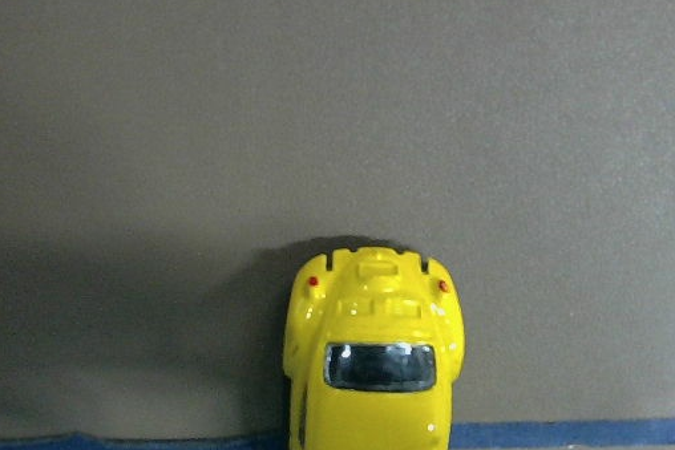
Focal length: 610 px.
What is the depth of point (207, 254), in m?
0.17
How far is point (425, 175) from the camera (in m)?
0.16
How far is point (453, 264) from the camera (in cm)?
17.0
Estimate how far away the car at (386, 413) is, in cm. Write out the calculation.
True size ≈ 4.0 cm
Edge pixels: (290, 410), (451, 416)
Apparent size = sqrt((451 - 290)^2 + (416 - 410)^2) = 161 px
Distance = focal length * true size / apparent size = 610 * 4.0 / 161 = 15.2 cm
